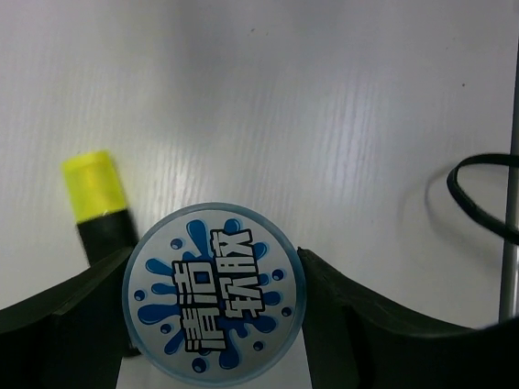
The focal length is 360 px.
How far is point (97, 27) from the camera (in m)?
0.20
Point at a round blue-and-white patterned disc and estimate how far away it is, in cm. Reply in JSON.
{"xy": [215, 283], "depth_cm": 12.0}
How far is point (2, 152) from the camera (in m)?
0.19
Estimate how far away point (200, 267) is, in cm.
12.1
